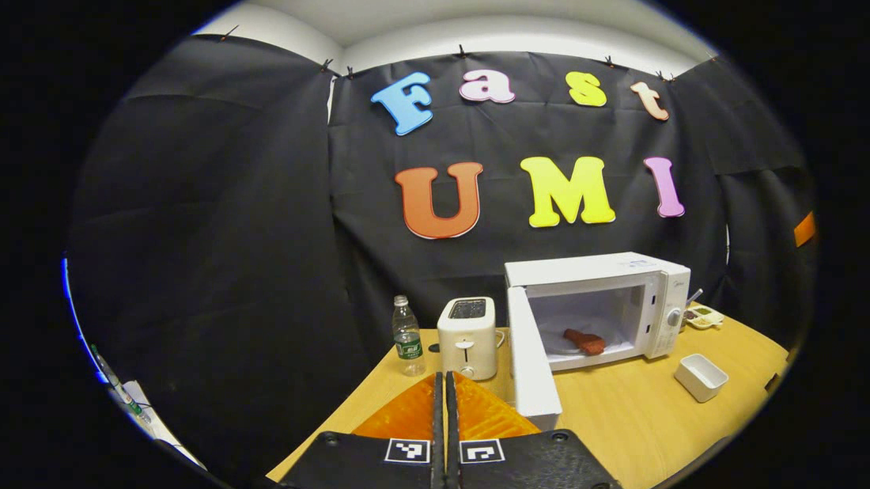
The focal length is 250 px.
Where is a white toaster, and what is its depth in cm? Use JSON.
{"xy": [469, 336], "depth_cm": 45.4}
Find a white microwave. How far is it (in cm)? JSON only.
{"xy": [607, 271], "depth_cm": 43.7}
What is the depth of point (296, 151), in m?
0.634
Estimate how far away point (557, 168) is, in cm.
78.7
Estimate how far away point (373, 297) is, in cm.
84.8
